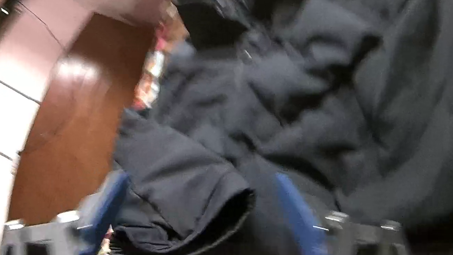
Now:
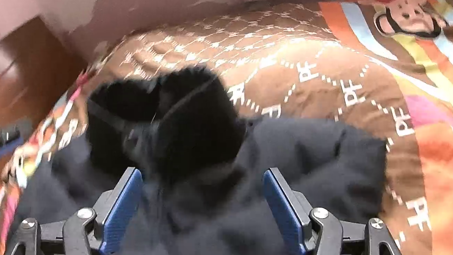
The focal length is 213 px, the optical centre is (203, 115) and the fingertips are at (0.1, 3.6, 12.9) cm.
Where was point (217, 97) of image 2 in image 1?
out of view
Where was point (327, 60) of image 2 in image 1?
out of view
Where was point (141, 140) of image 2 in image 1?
[233, 6]
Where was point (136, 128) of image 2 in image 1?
out of view
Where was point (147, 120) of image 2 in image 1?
out of view
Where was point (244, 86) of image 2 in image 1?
out of view
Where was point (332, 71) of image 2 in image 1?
out of view
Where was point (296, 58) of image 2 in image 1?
out of view
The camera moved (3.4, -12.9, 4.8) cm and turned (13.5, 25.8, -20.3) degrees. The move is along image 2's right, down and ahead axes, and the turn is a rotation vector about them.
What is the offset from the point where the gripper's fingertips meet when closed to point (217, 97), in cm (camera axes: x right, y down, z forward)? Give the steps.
In image 1: out of view, so can't triangulate
Estimated depth ≈ 22.2 cm
Right of the camera = (x − centre x) × depth ÷ focal length = (217 − 203) × 22.2 ÷ 213 = 1.5 cm
Down from the camera = (y − centre y) × depth ÷ focal length = (97 − 115) × 22.2 ÷ 213 = -1.9 cm
From the fingertips = (right, down, depth) − fingertips = (1.5, -1.9, 22.2) − (0.1, 3.6, 12.9) = (1.4, -5.5, 9.3) cm
Between the fingers? no
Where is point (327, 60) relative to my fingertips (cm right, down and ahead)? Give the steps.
In image 1: out of view, so can't triangulate
Estimated depth ≈ 24.1 cm
Right of the camera ≈ 16.5 cm
Down from the camera ≈ -7.3 cm
From the fingertips = (right, down, depth) − fingertips = (16.5, -7.3, 24.1) − (0.1, 3.6, 12.9) = (16.4, -10.9, 11.2) cm
Between the fingers? no
